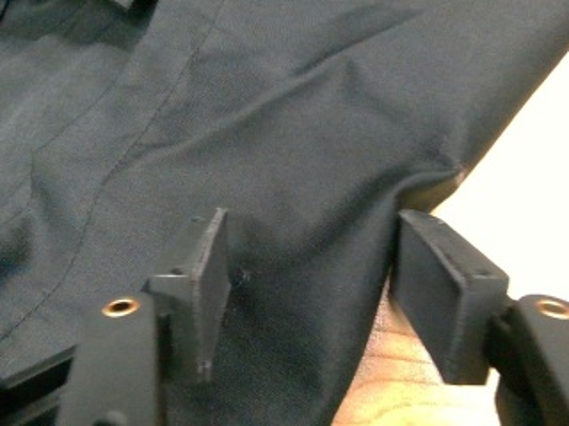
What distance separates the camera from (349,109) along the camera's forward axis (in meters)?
0.127

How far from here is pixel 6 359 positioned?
93 mm

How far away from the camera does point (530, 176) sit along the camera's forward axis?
0.425 feet

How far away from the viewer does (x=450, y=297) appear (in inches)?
2.80

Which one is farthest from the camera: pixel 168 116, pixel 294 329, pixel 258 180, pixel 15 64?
pixel 15 64

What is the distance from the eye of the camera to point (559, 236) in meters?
0.122

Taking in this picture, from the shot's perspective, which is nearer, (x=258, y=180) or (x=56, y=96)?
(x=258, y=180)

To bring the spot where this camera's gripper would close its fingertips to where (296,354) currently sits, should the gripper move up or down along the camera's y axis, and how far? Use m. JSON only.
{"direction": "down", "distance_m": 0.025}

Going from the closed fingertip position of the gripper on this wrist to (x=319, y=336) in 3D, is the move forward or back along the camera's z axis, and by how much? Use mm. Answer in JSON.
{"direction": "back", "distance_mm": 20}

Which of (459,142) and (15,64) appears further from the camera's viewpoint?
(15,64)

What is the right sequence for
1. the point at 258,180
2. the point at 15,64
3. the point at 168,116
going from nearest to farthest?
the point at 258,180 → the point at 168,116 → the point at 15,64

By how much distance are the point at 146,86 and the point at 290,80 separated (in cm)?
5.5

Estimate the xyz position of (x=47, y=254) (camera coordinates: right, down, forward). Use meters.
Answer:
(-0.069, 0.012, 0.109)

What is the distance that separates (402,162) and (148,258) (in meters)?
0.077

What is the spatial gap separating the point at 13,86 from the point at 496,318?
0.615ft

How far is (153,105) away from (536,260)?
0.137 m

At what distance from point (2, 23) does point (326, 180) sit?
16.7cm

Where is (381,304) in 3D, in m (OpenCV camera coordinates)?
(0.024, 0.023, 0.097)

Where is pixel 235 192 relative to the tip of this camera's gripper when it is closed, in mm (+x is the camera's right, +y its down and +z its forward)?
(-21, -15, 1)

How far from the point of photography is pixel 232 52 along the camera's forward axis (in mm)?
149

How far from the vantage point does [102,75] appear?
0.503 ft

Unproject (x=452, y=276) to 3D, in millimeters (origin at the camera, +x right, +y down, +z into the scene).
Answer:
(31, 12, 71)

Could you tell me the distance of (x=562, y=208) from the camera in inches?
4.94

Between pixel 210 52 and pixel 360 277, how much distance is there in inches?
4.21

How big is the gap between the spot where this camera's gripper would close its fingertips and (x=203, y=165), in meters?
0.041

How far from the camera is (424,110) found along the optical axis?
119mm

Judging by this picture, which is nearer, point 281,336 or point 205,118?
point 281,336
